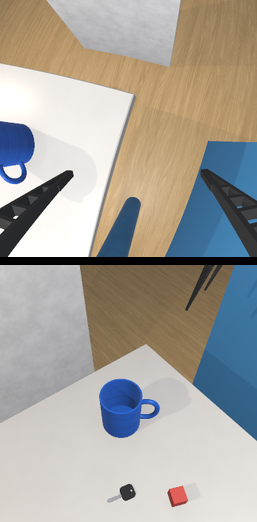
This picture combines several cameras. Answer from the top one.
the mug at (8, 147) left/right of gripper:
left
approach-axis distance from the gripper tips to the mug at (8, 147) (mm):
100
